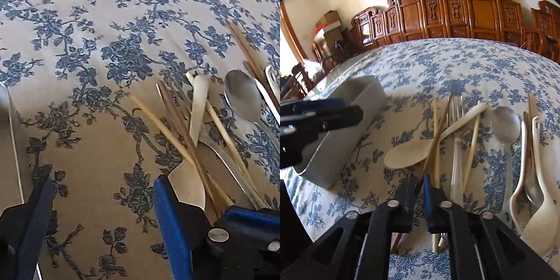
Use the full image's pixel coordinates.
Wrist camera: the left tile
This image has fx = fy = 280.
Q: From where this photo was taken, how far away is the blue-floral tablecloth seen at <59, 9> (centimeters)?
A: 30.1 centimeters
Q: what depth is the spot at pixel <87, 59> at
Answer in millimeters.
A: 266 millimeters
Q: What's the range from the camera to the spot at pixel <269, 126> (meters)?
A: 0.251 meters
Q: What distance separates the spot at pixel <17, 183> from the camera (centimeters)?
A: 19.1 centimeters
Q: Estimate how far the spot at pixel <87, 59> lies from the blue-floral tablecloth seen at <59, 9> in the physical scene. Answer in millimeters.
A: 96 millimeters
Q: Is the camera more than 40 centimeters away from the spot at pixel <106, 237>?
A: No
